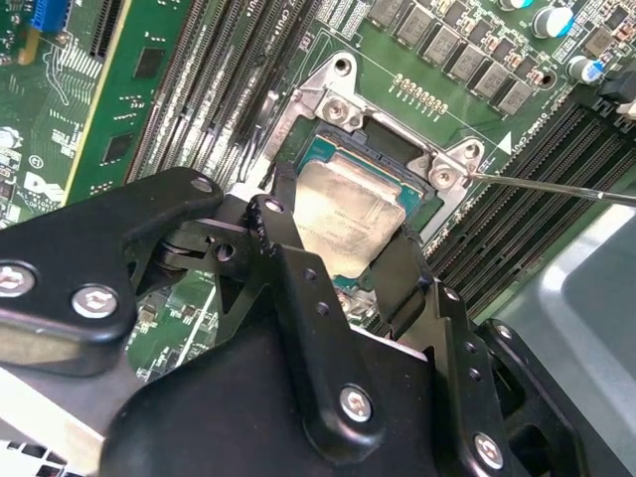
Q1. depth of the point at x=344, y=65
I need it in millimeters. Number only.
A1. 131

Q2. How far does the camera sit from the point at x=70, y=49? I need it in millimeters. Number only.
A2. 129

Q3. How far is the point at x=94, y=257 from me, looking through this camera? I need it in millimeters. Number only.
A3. 67

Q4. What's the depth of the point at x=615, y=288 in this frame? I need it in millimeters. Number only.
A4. 143

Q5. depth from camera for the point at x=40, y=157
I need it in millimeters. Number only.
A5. 147

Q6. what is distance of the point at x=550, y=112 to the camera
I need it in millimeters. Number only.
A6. 137

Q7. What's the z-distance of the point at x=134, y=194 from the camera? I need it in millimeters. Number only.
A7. 88

